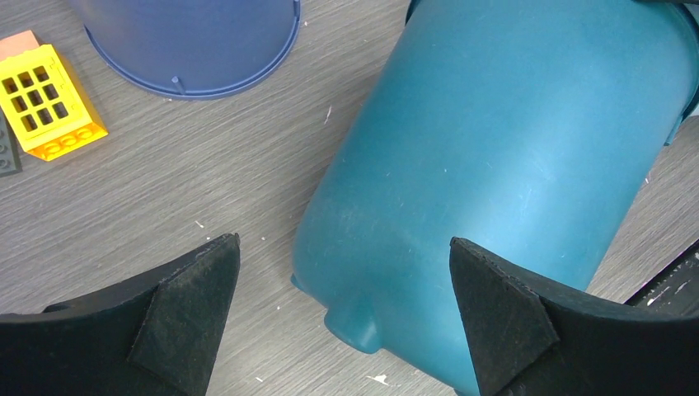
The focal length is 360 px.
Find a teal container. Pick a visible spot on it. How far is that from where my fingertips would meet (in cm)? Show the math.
Where the fingertips would meet: at (343, 243), depth ≈ 14.9 cm
Teal container: at (530, 102), depth ≈ 19.6 cm
Ahead = object depth − fingertip depth = 19.6 − 14.9 = 4.7 cm
Right of the fingertips ≈ 10.3 cm
Down from the fingertips ≈ -7.2 cm
Distance = √(ahead² + right² + down²) = √(4.7² + 10.3² + (-7.2)²) = 13.4 cm
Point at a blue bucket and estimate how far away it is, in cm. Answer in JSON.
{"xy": [195, 49], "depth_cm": 33.2}
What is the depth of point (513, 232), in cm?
18.7
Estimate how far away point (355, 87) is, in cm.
42.8
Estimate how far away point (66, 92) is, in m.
0.344
